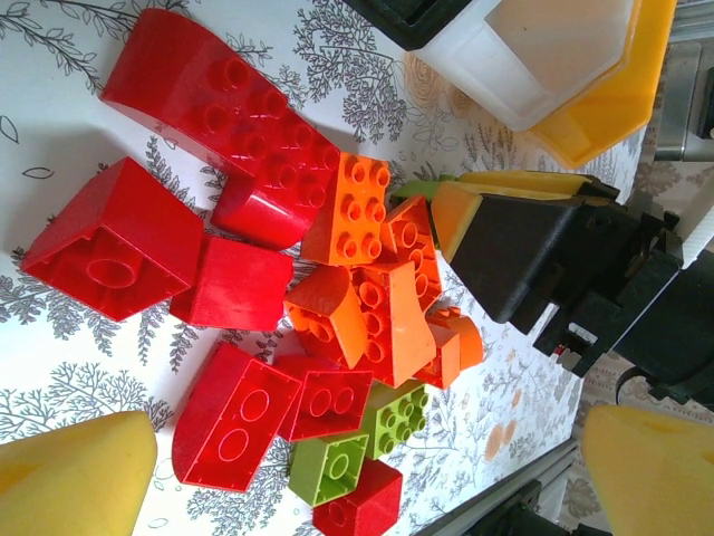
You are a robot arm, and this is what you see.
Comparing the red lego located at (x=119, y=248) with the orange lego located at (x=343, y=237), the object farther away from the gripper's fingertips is the orange lego.
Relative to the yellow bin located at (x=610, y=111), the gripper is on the left.
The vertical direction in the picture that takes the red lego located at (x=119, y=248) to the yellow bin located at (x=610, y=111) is up.
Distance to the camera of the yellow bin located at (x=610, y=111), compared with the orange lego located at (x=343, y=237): farther.
